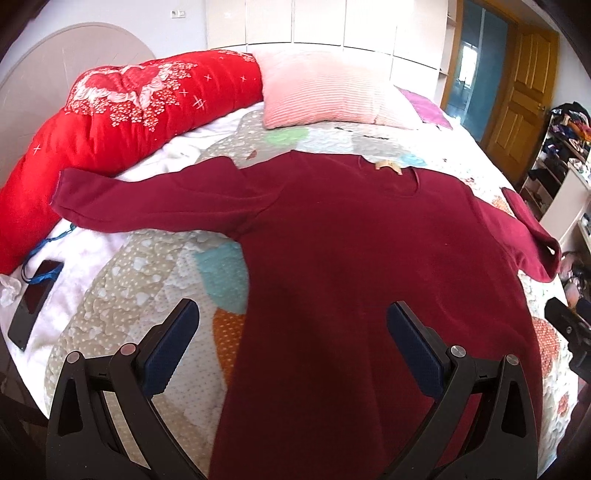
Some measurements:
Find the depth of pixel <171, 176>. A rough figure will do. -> 28 cm
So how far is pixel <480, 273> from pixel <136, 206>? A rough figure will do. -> 45 cm
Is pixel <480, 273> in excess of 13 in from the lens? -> No
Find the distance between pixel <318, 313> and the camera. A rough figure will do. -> 18 cm
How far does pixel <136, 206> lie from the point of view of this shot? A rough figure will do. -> 26 cm
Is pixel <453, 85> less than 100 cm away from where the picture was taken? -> No
